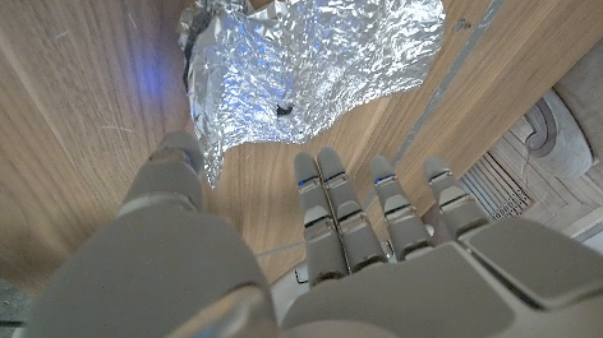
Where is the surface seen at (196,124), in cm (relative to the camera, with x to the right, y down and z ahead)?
(-6.7, -2.6, 19.8)

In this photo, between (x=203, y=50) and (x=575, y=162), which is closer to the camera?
(x=203, y=50)

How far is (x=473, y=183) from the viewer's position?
0.606m

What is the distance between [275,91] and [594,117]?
49.9cm

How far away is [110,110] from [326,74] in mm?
163

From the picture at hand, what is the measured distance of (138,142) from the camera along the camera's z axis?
25.7 cm

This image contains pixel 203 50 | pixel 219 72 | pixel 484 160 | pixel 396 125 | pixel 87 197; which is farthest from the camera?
pixel 484 160

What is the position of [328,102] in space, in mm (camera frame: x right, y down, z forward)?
(27, -56, 269)

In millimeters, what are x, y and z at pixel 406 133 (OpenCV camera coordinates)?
(149, -46, 386)

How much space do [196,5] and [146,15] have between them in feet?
0.105

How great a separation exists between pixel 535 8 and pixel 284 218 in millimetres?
396

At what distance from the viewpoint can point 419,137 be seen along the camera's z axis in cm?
40.6

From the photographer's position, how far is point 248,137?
28.1 cm

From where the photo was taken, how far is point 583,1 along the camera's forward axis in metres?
0.304

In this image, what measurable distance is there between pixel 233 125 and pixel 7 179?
168 mm

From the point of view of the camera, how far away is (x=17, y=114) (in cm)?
21.1

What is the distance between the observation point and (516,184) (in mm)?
516

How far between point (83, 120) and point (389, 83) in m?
0.259

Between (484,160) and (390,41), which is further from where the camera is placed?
(484,160)

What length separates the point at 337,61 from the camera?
9.50 inches

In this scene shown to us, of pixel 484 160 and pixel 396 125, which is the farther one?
pixel 484 160

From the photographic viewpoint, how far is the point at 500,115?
44.3cm

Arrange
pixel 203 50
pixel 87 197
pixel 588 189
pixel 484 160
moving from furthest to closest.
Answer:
pixel 484 160, pixel 588 189, pixel 87 197, pixel 203 50
